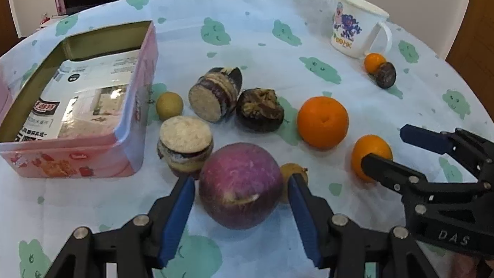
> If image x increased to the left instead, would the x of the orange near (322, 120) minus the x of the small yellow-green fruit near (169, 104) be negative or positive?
negative
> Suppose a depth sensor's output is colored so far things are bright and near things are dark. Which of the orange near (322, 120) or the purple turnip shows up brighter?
the orange
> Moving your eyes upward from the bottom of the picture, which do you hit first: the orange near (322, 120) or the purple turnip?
the purple turnip
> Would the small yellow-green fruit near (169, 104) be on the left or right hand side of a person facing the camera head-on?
right
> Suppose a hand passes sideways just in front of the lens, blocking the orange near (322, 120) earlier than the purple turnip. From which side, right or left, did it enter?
right
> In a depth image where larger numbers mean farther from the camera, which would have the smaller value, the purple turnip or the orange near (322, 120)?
the purple turnip
